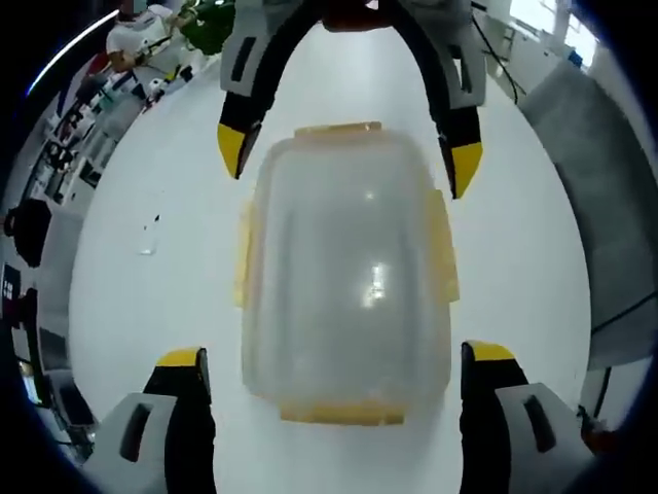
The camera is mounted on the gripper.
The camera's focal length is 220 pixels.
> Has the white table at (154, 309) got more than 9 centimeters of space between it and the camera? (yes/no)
Yes.
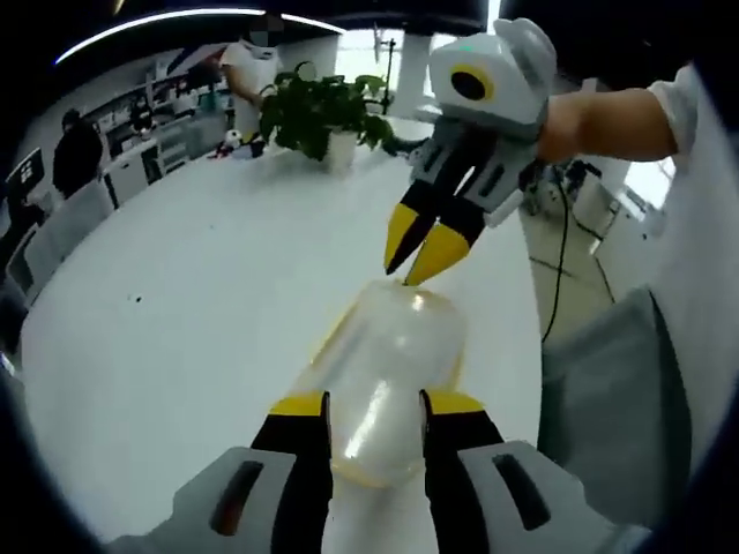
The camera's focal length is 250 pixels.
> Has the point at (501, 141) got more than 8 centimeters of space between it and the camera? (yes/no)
Yes.
